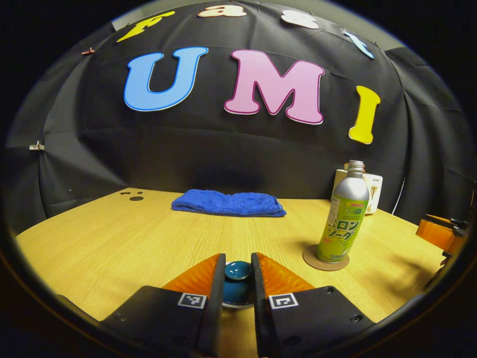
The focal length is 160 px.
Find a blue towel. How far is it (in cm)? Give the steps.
Pixel: (207, 202)
Edge pixels: (174, 200), (282, 206)
Span in the image = sqrt((282 - 174)^2 + (206 - 200)^2) = 108 px
True span ≈ 33.7 cm
Distance = focal length * true span / span in the image = 160 * 33.7 / 108 = 49.9 cm
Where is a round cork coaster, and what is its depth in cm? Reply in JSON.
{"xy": [313, 261], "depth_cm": 22.0}
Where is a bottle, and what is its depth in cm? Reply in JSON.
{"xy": [351, 194], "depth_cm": 18.7}
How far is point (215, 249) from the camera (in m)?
0.270
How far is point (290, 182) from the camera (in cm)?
63.4
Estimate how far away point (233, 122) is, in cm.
53.1
